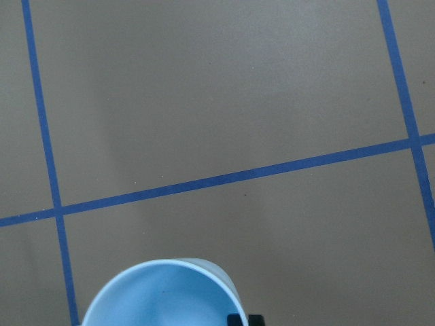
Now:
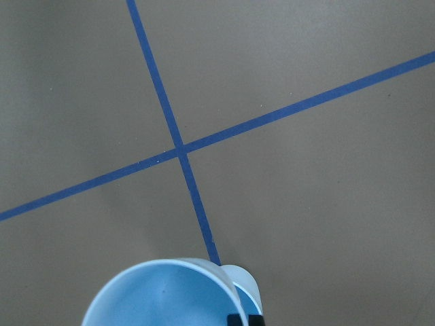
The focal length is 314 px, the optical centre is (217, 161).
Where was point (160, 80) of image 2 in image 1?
[48, 140]
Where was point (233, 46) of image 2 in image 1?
[119, 121]
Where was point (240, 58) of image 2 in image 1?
[123, 133]
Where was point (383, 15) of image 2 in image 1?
[252, 119]
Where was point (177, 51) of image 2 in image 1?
[68, 115]
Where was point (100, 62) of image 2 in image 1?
out of view
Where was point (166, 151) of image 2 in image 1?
[45, 209]
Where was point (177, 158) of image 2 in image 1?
[53, 218]
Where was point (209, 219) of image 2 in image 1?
[75, 280]
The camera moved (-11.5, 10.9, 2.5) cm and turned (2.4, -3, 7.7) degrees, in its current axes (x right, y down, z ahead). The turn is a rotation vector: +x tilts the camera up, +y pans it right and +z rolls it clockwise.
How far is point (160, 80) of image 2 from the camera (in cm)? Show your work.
Match in image 1: (48, 140)
Lens distortion: small
Corrected for the turn = (48, 140) rotated by (-2.4, 3, -7.7) degrees = (68, 175)
Shift in y = 175 - 80 = 95 px
Pixels from centre = 175 - 161 = 14 px
Depth = (focal length * move down - pixels from centre * move ahead) / shift = (314 * 10.9 - 14 * 2.5) / 95 = (3422.6 - 35) / 95 = 3387.6 / 95 = 35.7 cm
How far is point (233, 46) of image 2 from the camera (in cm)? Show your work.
Match in image 1: (119, 121)
Lens distortion: small
Corrected for the turn = (119, 121) rotated by (-2.4, 3, -7.7) degrees = (134, 147)
Shift in y = 147 - 46 = 101 px
Pixels from centre = 147 - 161 = -14 px
Depth = (focal length * move down - pixels from centre * move ahead) / shift = (314 * 10.9 - (-14) * 2.5) / 101 = (3422.6 - (-35)) / 101 = 3457.6 / 101 = 34.2 cm
